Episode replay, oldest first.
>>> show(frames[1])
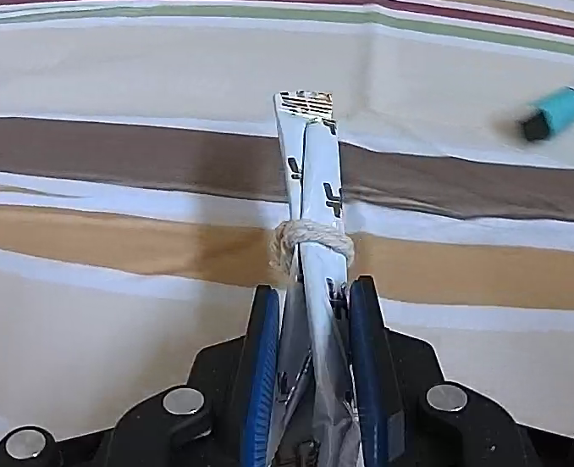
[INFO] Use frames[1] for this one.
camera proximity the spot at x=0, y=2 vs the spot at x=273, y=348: spot at x=273, y=348
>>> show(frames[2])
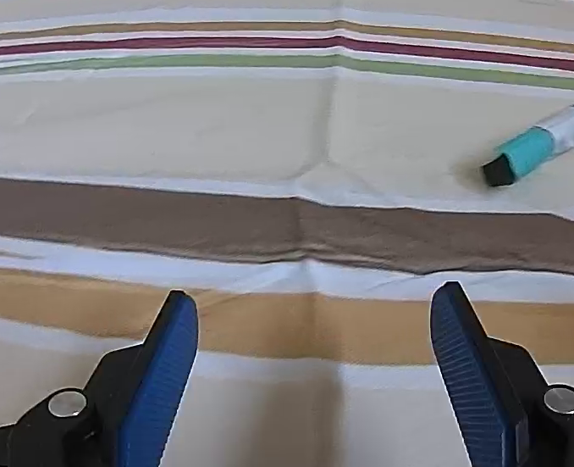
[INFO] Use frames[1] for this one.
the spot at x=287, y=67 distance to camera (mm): 225
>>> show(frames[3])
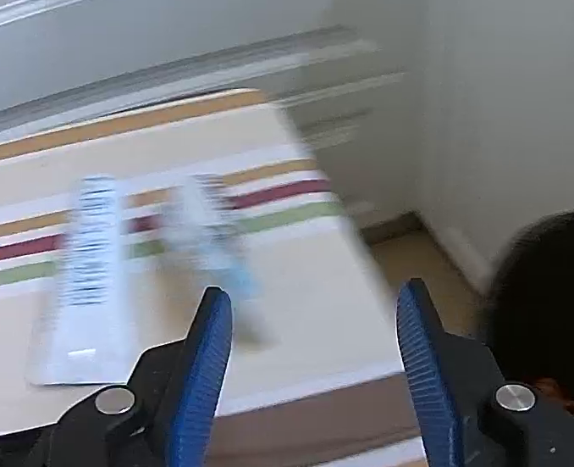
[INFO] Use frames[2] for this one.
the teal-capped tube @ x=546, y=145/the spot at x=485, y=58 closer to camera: teal-capped tube @ x=546, y=145
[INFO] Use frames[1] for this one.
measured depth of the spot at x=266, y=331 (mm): 101
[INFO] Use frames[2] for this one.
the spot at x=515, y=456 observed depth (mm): 70
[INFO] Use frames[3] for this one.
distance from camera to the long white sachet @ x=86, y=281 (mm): 218
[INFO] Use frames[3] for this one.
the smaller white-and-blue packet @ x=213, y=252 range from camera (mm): 200
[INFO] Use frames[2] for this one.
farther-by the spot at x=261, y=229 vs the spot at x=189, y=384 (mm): 37
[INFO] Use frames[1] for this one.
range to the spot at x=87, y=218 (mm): 176
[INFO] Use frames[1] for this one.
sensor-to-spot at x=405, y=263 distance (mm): 162
